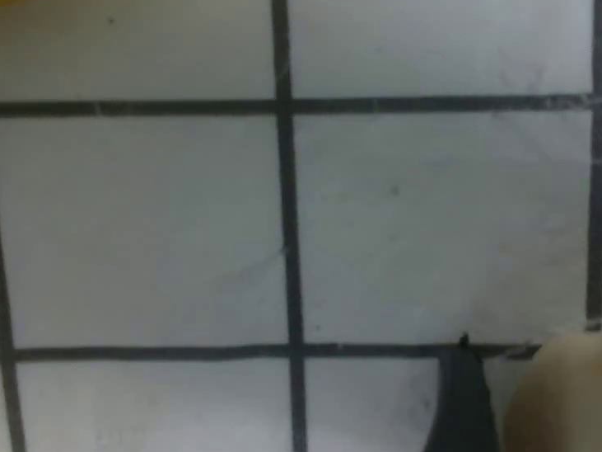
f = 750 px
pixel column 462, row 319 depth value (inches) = 5.1
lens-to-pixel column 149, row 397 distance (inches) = 5.4
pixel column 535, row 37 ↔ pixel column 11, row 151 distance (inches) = 3.5
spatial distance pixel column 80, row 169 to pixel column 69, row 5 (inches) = 1.1
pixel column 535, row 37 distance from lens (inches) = 4.7
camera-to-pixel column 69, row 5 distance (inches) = 4.9
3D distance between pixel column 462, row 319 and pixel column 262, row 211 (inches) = 1.6
